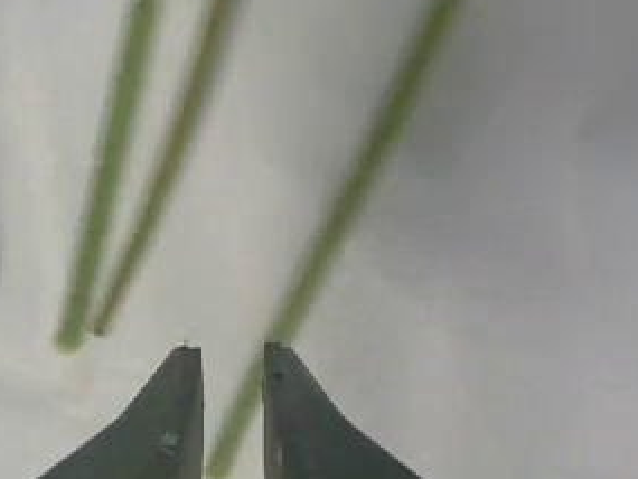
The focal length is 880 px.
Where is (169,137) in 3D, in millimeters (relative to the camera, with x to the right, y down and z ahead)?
(-34, -23, 195)

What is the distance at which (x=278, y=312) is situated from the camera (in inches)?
7.90

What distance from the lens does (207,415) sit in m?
0.216

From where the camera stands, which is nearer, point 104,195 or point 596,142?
point 596,142

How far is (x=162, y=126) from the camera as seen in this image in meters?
0.194

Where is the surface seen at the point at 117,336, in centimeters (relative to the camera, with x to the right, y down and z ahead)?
(-5.1, 2.5, 21.7)

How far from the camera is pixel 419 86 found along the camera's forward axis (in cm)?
17.5

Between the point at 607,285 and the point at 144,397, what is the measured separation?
10.2 centimetres

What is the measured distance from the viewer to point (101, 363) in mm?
221

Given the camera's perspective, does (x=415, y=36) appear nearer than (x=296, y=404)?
No

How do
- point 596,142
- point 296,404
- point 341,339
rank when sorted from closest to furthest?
point 296,404 < point 596,142 < point 341,339

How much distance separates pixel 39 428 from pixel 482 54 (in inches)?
6.03

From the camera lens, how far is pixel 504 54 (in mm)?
169

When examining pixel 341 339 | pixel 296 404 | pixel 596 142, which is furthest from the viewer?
pixel 341 339

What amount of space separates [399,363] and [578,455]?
0.042 meters

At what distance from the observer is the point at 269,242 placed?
19.6 centimetres

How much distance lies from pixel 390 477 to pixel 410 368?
0.106m

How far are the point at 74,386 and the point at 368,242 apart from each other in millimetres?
92

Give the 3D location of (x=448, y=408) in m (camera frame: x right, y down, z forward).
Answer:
(0.028, 0.037, 0.196)

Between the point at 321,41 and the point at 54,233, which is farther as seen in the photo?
the point at 54,233

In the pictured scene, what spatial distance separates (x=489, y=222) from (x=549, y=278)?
0.65 inches

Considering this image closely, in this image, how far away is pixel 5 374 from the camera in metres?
0.232

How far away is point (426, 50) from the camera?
0.173m
